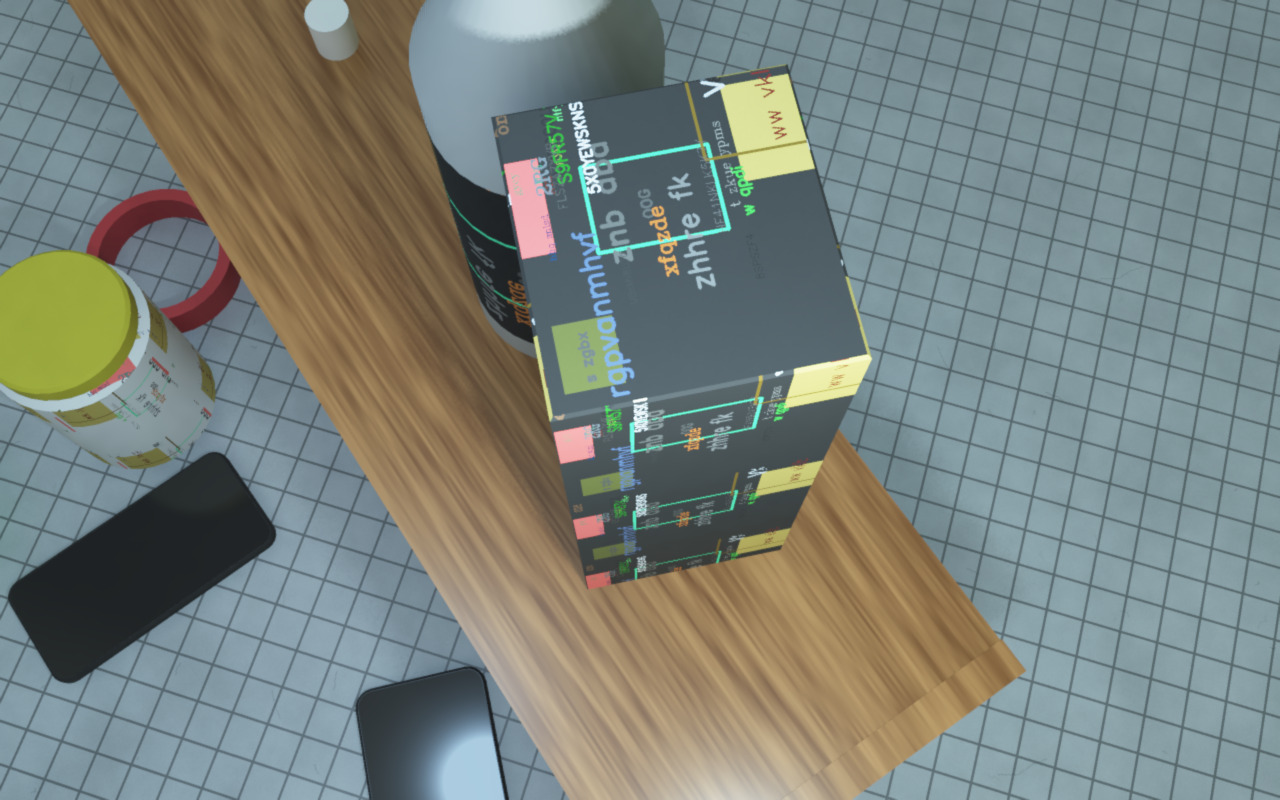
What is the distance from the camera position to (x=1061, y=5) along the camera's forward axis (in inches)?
34.80

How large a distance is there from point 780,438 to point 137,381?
1.578 feet

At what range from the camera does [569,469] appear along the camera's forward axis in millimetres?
297

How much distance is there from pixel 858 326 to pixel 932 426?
534 millimetres

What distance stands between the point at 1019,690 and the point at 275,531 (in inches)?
17.64

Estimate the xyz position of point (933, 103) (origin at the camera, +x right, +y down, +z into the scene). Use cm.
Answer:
(19.9, -20.1, 85.8)

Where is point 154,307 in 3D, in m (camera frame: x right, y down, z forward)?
(-0.269, -0.051, 0.702)

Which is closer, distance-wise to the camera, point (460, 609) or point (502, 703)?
point (460, 609)

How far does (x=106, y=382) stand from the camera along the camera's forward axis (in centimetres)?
66.6

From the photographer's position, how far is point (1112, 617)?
744 millimetres

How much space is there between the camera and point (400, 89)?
0.505 metres

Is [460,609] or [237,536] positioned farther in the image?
[237,536]

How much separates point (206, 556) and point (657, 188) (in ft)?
1.823

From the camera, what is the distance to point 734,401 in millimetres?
274

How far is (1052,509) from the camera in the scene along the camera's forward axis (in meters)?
0.766

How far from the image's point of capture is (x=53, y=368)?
25.65 inches

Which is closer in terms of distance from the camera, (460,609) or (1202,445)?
(460,609)
